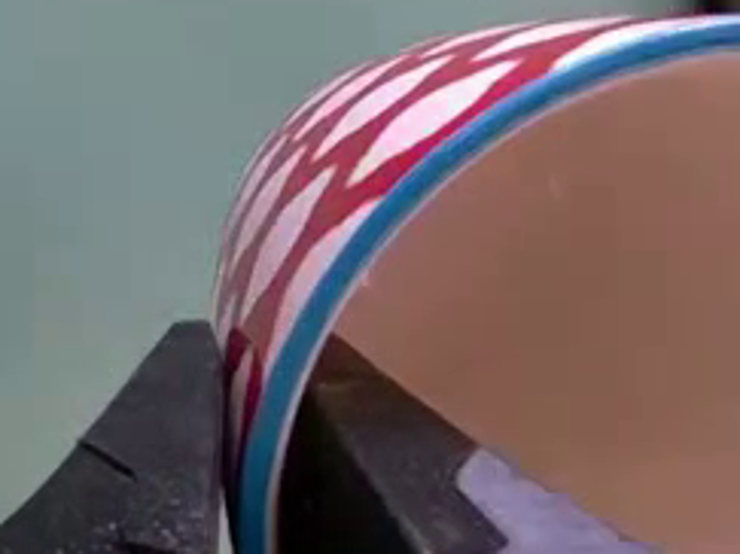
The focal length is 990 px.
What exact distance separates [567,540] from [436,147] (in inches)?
1.33

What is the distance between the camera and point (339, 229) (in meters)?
0.085

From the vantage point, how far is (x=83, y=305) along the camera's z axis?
0.259 m

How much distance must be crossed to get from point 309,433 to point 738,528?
2.31 inches

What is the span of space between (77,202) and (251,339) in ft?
0.587

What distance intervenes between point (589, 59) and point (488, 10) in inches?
8.27

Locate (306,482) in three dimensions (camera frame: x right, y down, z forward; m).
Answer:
(-0.006, 0.018, 0.088)

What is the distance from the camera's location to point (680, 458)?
0.122 meters

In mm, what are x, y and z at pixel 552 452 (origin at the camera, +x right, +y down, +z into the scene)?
(21, 20, 125)

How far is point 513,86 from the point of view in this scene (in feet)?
0.282

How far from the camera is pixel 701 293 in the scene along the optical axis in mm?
118

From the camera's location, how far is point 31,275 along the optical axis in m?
0.254

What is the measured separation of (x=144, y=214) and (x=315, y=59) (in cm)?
6.3

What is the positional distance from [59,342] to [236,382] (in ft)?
0.598

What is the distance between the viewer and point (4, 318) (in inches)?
9.96

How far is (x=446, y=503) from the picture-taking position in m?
0.071

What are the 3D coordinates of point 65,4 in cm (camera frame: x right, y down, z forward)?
(-8.0, -7.2, 24.7)

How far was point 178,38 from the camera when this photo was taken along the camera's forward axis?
0.258m
